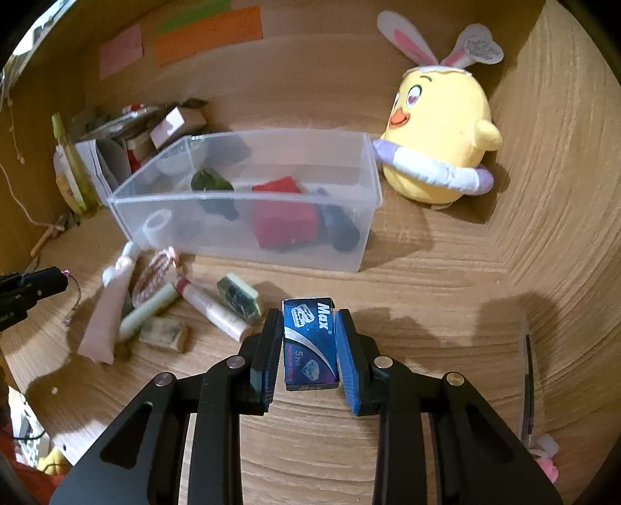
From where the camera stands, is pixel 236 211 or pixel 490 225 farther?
pixel 490 225

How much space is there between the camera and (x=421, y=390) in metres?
0.066

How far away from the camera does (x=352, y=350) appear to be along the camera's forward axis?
85mm

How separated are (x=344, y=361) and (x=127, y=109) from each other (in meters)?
0.551

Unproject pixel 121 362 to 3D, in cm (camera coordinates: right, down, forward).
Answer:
(-15.5, 8.7, 14.3)

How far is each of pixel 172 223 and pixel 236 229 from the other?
6.6 centimetres

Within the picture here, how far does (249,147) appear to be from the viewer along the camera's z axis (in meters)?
0.285

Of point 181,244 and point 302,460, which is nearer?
point 302,460

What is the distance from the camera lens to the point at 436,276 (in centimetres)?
19.6

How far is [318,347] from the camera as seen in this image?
11.3 cm

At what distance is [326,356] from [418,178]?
0.178 metres

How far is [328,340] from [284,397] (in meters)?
0.057

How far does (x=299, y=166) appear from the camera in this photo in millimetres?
299

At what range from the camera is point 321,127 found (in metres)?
0.343

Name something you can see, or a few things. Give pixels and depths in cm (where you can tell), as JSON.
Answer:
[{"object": "blue blade box", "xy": [309, 343], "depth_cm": 11.4}, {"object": "clear bin", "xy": [248, 202]}]

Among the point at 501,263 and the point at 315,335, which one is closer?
the point at 315,335

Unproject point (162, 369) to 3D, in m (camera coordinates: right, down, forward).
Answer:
(-0.109, 0.084, 0.144)

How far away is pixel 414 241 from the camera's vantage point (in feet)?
0.751
